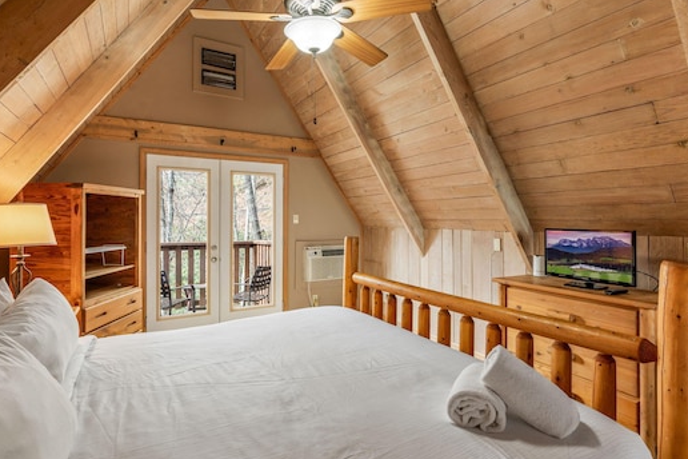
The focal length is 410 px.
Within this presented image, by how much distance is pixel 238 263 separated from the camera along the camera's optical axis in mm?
4463

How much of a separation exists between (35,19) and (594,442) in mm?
2426

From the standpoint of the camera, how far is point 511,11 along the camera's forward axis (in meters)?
2.39

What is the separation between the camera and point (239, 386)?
1.38 meters

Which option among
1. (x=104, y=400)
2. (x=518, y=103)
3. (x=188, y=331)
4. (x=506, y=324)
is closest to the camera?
(x=104, y=400)

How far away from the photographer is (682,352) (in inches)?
45.4

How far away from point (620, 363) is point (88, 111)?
142 inches

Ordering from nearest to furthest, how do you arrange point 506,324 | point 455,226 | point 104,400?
point 104,400 < point 506,324 < point 455,226

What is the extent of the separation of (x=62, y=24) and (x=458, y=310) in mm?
2067

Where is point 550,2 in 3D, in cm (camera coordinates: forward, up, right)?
(223, 121, 109)

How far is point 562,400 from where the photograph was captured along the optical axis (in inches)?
44.5

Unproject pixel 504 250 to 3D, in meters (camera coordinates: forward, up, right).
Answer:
(3.58, -0.18, 1.39)

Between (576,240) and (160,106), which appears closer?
(576,240)

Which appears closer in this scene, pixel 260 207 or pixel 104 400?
pixel 104 400

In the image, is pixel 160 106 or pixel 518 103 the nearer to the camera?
pixel 518 103

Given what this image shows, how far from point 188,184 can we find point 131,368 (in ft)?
9.49

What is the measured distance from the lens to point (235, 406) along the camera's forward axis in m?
1.23

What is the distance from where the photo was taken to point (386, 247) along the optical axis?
4986 mm

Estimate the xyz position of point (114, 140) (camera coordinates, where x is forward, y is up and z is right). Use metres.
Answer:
(3.72, 0.81, -2.11)

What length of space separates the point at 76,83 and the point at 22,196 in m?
0.88

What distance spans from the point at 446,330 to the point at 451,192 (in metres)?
1.98

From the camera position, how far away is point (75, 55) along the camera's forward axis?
237cm

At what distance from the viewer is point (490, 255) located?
147 inches
